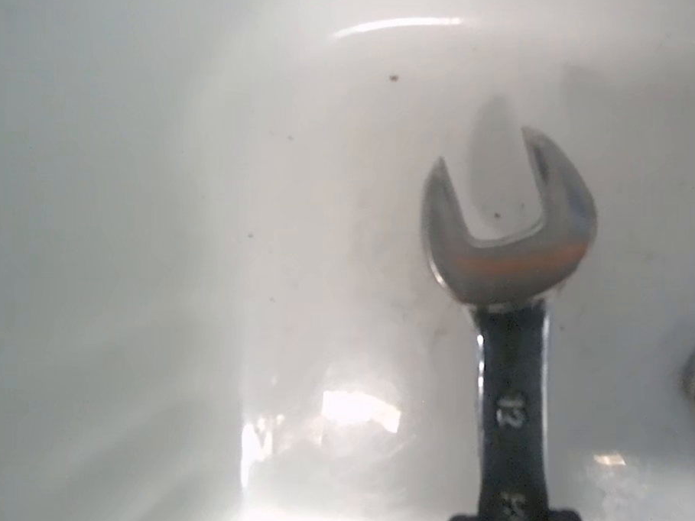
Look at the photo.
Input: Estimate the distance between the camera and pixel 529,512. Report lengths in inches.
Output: 3.2 inches
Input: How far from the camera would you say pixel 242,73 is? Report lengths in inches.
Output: 3.7 inches
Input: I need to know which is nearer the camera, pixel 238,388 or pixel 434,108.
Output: Pixel 434,108
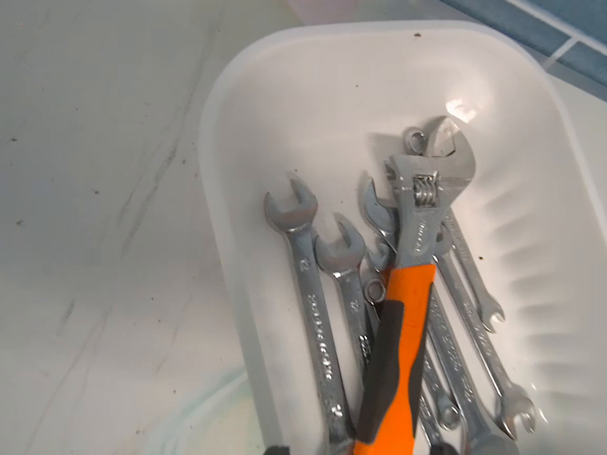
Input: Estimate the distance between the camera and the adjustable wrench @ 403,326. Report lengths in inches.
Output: 6.3 inches
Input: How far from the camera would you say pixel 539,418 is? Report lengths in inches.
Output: 7.2 inches
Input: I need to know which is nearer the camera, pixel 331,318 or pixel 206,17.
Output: Pixel 331,318
